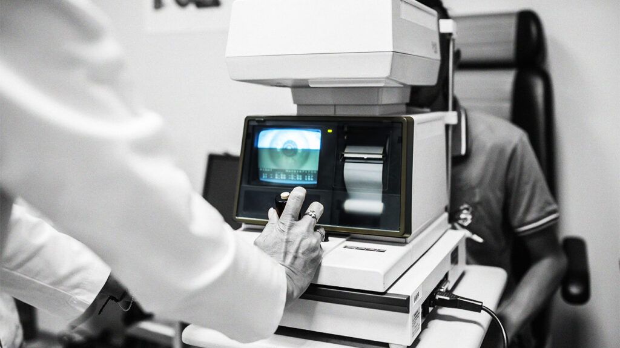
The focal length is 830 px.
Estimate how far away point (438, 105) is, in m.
1.47
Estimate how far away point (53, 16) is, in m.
0.78
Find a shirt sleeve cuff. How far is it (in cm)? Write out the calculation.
Pixel: (537, 224)
Edge pixels: (515, 233), (559, 215)
Apparent span = √((559 − 515)² + (233 − 215)²) = 48 px
True span ≈ 8.9 cm
Depth = focal length × true span ÷ apparent span = 830 × 8.9 ÷ 48 = 153.9 cm
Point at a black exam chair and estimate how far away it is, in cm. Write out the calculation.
Pixel: (519, 102)
Edge pixels: (491, 16), (571, 302)
Apparent span = √((571 − 491)² + (302 − 16)²) = 297 px
True span ≈ 61.6 cm
Depth = focal length × true span ÷ apparent span = 830 × 61.6 ÷ 297 = 172.1 cm
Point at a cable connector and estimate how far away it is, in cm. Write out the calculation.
Pixel: (456, 301)
Edge pixels: (433, 297), (482, 307)
Apparent span = √((482 − 433)² + (307 − 297)²) = 50 px
True span ≈ 6.9 cm
Depth = focal length × true span ÷ apparent span = 830 × 6.9 ÷ 50 = 114.5 cm
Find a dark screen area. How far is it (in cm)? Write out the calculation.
Pixel: (326, 167)
Edge pixels: (243, 158), (401, 178)
Apparent span = √((401 − 243)² + (178 − 158)²) = 159 px
True span ≈ 22.9 cm
Depth = focal length × true span ÷ apparent span = 830 × 22.9 ÷ 159 = 119.5 cm
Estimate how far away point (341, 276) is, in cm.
104.2
